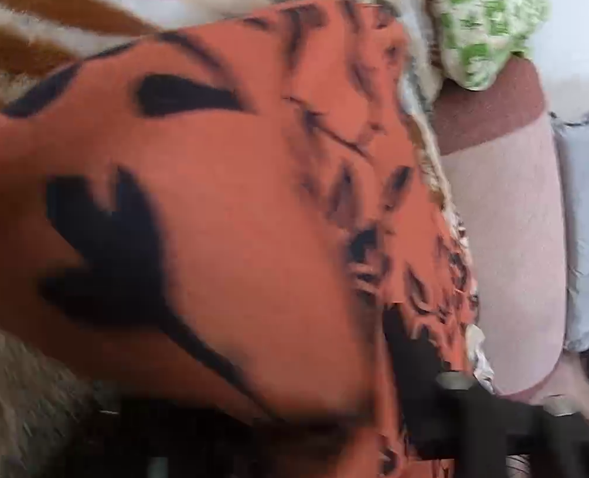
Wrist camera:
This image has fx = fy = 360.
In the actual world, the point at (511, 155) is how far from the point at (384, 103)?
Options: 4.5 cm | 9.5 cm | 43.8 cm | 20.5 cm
43.8 cm
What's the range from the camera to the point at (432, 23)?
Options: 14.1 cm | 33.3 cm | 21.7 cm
33.3 cm
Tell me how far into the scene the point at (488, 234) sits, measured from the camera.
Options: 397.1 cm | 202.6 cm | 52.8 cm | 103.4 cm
52.8 cm
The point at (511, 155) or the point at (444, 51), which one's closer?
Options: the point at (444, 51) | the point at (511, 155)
the point at (444, 51)
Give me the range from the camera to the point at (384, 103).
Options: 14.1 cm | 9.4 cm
14.1 cm
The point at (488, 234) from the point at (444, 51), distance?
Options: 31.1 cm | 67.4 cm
31.1 cm
